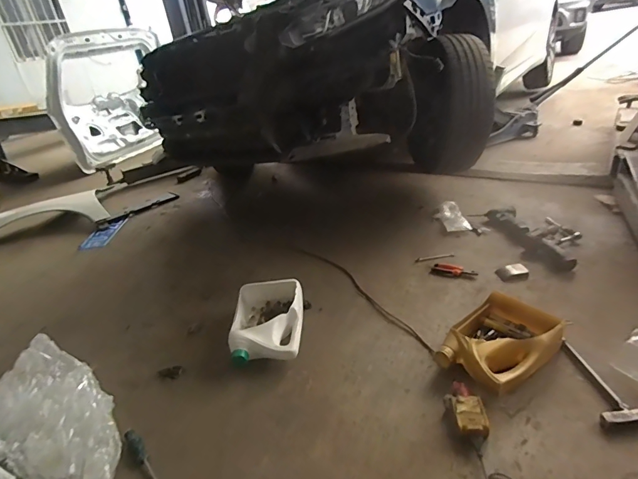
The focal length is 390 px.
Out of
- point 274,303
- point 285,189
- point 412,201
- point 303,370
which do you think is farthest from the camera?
point 285,189

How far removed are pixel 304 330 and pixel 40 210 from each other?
1839 millimetres

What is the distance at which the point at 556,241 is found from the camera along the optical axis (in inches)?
55.23

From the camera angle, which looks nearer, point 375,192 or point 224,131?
point 224,131

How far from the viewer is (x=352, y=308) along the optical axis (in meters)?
1.25

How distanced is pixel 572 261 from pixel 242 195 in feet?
5.50

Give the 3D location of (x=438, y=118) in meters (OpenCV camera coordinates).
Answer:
(0.526, -0.534, 1.709)

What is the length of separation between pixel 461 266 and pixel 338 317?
19.38 inches

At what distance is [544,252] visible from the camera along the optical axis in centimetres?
138.5

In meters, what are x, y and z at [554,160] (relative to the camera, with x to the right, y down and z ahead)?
(1.380, -0.465, 2.274)

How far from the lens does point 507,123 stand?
249.5 centimetres

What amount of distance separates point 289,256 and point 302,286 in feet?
0.60

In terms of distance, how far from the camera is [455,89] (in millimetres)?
1532

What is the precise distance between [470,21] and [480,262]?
107.8 cm

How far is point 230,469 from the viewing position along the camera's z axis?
0.85 metres

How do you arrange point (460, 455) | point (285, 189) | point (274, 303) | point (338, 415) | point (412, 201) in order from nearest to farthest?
point (460, 455) < point (338, 415) < point (274, 303) < point (412, 201) < point (285, 189)

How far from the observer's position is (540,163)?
85.51 inches

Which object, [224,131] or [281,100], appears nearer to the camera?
[281,100]

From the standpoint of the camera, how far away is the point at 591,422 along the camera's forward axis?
33.02 inches

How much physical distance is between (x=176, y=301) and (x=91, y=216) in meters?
1.06

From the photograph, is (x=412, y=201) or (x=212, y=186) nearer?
(x=412, y=201)

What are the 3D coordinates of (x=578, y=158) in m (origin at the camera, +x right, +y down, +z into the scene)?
(1.575, -0.492, 2.351)

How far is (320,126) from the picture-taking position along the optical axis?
4.878ft
